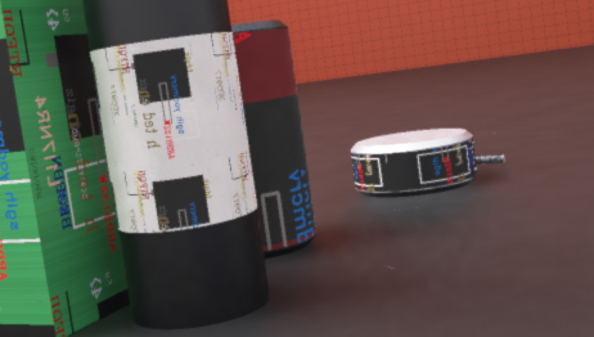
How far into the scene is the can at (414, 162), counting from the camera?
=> 56.3 cm
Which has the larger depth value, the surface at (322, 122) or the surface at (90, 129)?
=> the surface at (322, 122)
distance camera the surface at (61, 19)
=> 36.0 cm
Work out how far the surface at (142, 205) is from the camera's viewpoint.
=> 33.9 cm
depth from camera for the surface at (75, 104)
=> 36.5 cm
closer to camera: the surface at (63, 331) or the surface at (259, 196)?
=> the surface at (63, 331)
